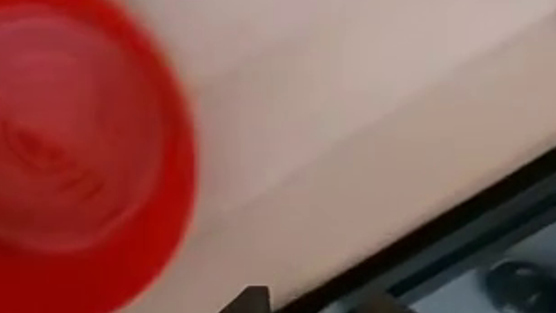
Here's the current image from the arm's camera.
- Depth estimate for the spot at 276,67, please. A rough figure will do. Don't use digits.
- Twenty-three centimetres.
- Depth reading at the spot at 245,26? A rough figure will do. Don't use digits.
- Twenty-two centimetres.
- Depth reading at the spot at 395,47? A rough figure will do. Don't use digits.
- Twenty-three centimetres.
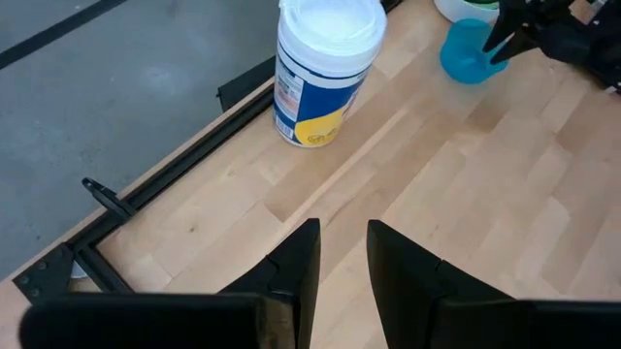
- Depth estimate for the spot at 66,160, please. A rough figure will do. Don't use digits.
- One hundred twenty-seven centimetres.
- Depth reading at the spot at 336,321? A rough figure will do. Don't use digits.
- Forty-one centimetres.
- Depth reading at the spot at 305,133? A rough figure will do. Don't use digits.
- Forty-four centimetres.
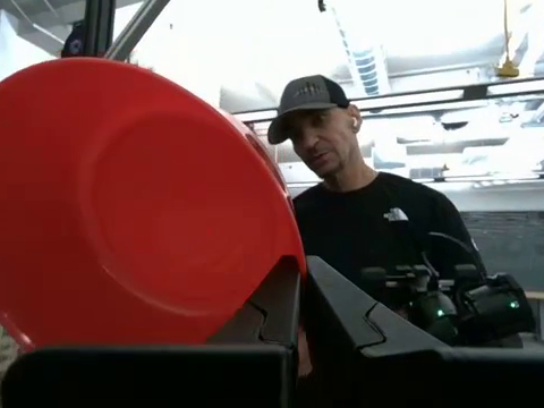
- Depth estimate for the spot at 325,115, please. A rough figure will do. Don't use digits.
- Seventy-nine centimetres.
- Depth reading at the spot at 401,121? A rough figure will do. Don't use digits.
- Four hundred seventy-seven centimetres.
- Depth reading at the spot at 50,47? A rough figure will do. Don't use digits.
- Three hundred nine centimetres.
